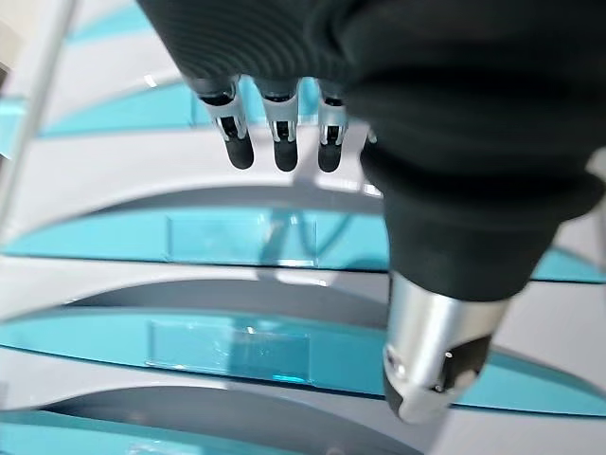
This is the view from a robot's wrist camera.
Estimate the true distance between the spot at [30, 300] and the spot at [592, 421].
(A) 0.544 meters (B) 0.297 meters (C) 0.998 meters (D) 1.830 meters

B

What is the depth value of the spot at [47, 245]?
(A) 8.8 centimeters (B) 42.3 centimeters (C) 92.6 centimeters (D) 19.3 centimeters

D

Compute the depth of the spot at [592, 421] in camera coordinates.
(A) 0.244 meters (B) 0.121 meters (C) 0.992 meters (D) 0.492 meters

B

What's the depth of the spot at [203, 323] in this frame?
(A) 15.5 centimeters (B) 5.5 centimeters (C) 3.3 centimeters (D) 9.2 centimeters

A

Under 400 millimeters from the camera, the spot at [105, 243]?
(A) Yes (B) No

A

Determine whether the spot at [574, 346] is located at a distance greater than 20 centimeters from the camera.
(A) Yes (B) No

B

